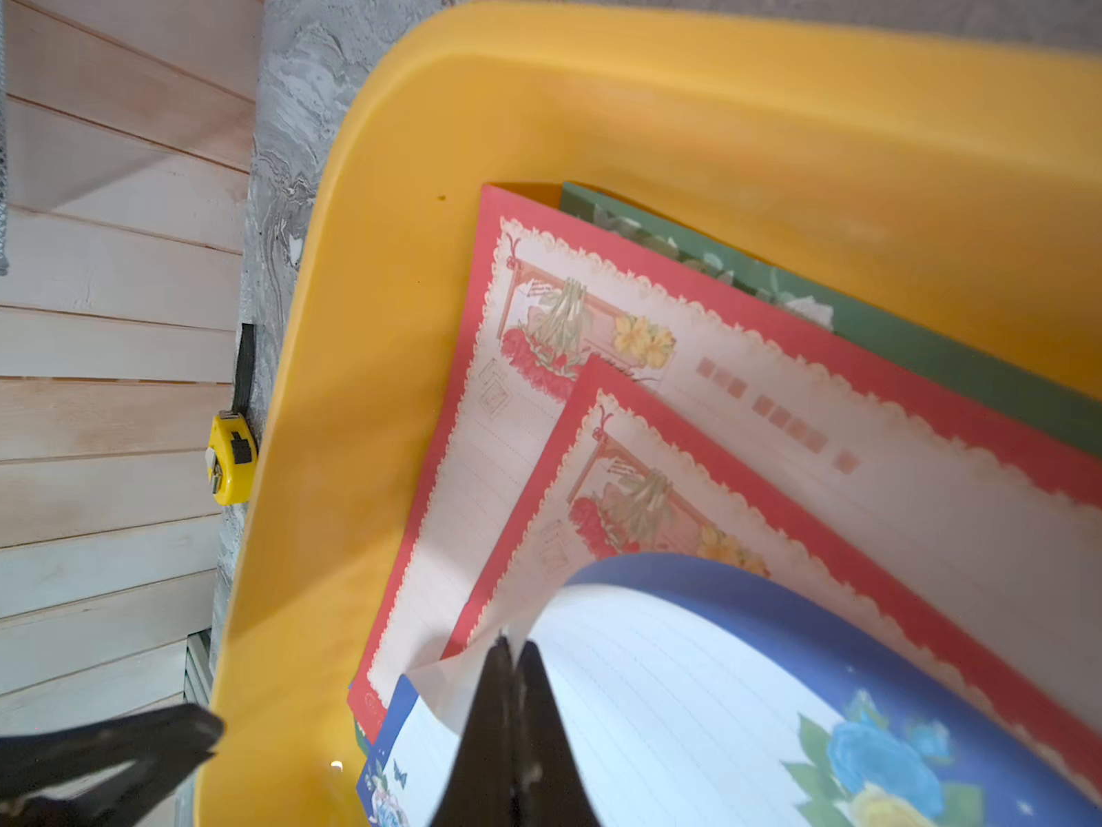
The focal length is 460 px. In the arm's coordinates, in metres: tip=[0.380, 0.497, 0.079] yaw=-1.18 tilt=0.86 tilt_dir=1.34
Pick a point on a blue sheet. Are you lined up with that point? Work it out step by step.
Blue sheet: at (667, 701)
Where the gripper would land if it went straight down: (645, 596)
Gap right in the image ≈ 0.009 m
Gap up in the image ≈ -0.022 m
Image right, in the arm's axes = (cos(yaw), sin(yaw)) = (cos(-1.18), sin(-1.18)) = (0.381, -0.925)
Image up, in the arm's axes = (-sin(yaw), cos(yaw)) = (0.925, 0.381)
Move = gap right × image right + gap up × image up = 0.009 × (0.381, -0.925) + (-0.022) × (0.925, 0.381) = (-0.017, -0.017) m
Goal = tip + move = (0.380, 0.497) + (-0.017, -0.017) = (0.363, 0.480) m
Length of the move = √((-0.017)² + (-0.017)²) = 0.024 m
Lined up (within 0.02 m)? 0.024 ≥ 0.02, so no
